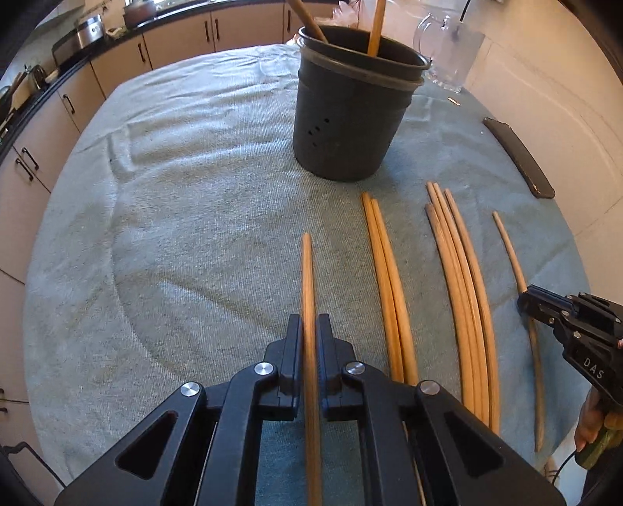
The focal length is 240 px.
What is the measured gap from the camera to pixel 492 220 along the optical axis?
178 mm

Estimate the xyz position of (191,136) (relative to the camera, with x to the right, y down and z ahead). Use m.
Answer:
(-0.111, -0.116, 0.184)

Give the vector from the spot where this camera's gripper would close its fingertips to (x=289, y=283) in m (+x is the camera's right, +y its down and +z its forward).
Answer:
(-0.011, -0.021, 0.008)

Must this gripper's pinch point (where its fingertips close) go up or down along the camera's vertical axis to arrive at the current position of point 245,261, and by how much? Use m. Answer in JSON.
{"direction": "up", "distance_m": 0.034}

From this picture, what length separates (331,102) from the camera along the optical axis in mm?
114

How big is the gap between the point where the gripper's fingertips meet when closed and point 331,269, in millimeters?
35

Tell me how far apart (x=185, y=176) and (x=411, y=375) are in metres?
0.210

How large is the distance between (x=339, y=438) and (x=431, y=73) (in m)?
0.537

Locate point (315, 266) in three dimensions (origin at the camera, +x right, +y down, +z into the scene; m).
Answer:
(0.003, 0.004, 0.144)

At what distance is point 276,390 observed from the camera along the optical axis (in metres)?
0.068

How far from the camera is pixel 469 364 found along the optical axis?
0.389 ft

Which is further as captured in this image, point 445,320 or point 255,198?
point 255,198

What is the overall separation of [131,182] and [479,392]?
1.026 feet

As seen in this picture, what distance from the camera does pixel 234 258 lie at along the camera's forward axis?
0.141m

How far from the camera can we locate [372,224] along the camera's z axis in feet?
0.511

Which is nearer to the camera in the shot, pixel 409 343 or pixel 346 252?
pixel 409 343

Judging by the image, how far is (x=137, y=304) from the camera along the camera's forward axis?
0.399ft

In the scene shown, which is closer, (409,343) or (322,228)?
(409,343)

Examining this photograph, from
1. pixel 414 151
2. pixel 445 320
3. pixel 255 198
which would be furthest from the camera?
pixel 414 151

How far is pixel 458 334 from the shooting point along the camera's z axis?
0.129 metres

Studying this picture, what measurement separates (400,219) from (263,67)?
0.964 ft

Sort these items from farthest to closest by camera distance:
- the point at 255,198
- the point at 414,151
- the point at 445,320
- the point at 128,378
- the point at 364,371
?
the point at 414,151 > the point at 255,198 > the point at 445,320 > the point at 128,378 > the point at 364,371

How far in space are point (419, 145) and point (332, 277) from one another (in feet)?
0.569

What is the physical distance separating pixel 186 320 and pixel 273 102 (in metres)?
0.224

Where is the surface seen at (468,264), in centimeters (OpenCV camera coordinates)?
(12.1, 0.4, 15.4)

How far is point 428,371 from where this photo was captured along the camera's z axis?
0.122m

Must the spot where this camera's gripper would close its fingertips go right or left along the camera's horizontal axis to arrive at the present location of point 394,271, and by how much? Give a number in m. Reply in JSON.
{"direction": "right", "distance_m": 0.052}
